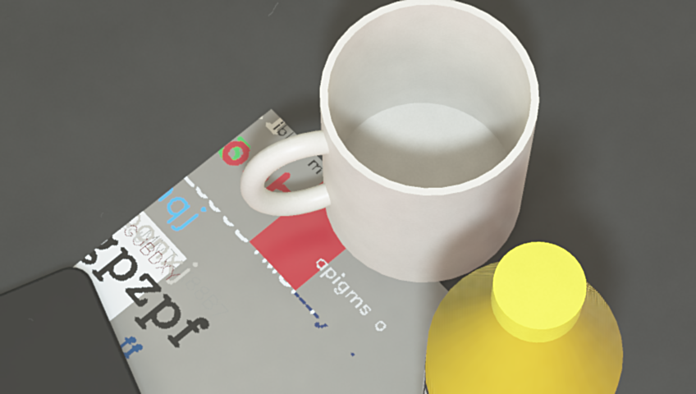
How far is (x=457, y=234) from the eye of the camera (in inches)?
33.80

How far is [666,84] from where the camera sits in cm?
94.3

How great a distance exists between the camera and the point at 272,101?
37.02 inches

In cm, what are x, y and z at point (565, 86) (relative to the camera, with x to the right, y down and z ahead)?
(9.8, -5.0, 94.3)

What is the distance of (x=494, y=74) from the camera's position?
2.887ft

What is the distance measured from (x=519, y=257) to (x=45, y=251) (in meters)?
0.300

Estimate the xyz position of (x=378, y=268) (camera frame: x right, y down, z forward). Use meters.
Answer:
(0.013, 0.031, 0.903)

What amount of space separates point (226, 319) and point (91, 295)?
5.8cm

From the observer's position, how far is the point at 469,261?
2.935 feet

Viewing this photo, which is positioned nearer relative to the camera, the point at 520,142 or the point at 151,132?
the point at 520,142

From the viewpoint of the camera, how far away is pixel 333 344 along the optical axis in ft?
2.935

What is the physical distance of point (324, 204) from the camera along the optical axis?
2.930ft

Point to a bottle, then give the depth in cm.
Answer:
(524,330), 67.3 cm

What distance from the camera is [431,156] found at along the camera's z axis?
3.032 ft

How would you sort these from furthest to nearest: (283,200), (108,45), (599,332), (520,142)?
(108,45)
(283,200)
(520,142)
(599,332)

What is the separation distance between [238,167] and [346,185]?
0.094 meters

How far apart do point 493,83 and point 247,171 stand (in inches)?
4.57
